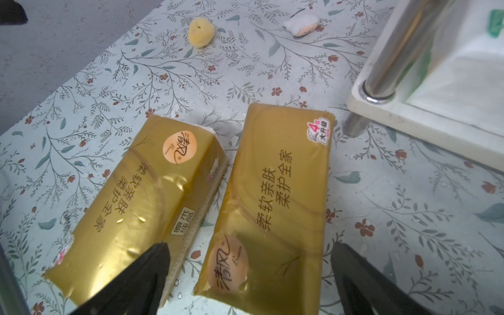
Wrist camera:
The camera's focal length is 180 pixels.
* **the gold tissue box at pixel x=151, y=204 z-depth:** 145 millimetres
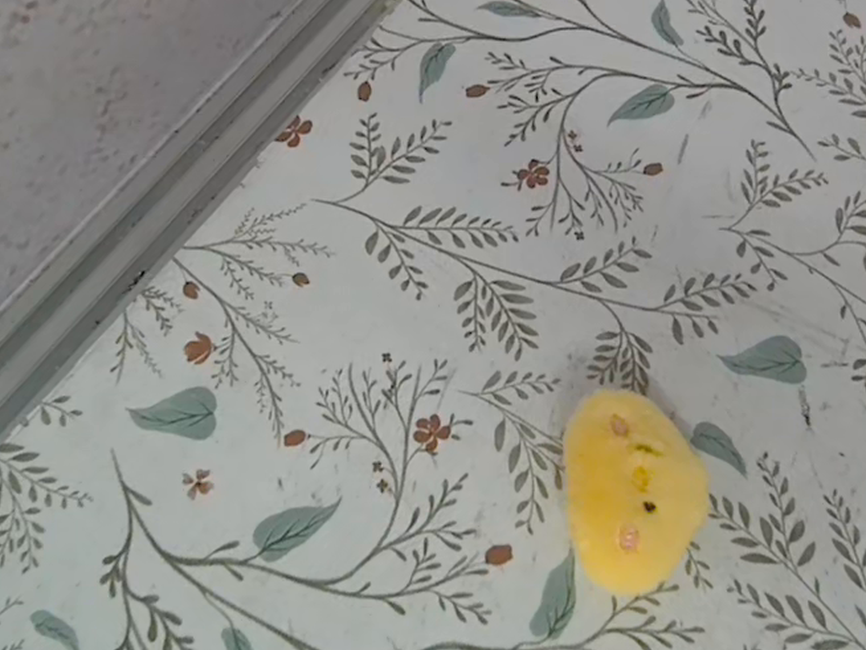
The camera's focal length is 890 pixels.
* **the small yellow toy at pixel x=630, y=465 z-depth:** 295 millimetres
